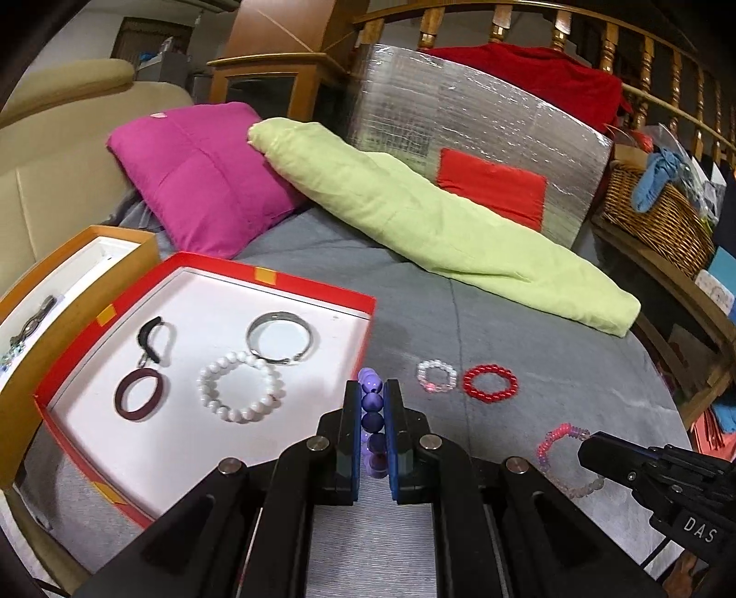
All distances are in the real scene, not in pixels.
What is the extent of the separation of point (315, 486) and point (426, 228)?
0.424 metres

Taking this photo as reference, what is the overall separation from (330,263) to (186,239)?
0.214 meters

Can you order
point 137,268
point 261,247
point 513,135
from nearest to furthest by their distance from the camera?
point 137,268 → point 261,247 → point 513,135

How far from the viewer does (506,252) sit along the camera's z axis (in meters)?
0.465

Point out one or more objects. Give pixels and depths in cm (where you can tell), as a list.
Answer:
- dark ring [139, 396]
- purple bead bracelet [369, 381]
- silver bangle [282, 338]
- white pearl bracelet [240, 387]
- black clasp [144, 334]: 21.2 cm
- silver foil panel [483, 123]: 76.0 cm

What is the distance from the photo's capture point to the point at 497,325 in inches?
14.82

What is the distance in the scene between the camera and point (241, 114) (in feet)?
1.487

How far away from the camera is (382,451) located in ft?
0.362

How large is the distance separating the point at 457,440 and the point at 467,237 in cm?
35.7

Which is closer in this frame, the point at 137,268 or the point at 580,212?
the point at 137,268

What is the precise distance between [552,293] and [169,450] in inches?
23.61

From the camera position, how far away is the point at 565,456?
21.0 cm

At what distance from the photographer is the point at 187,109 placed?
363mm

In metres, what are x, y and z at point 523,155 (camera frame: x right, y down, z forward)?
(0.561, -0.578, 0.785)

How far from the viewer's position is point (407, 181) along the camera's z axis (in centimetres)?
55.2

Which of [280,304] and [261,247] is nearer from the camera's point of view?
[280,304]

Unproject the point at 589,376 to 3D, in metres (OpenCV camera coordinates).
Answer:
(0.341, 0.092, 0.327)

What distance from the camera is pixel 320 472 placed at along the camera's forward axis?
0.236 ft
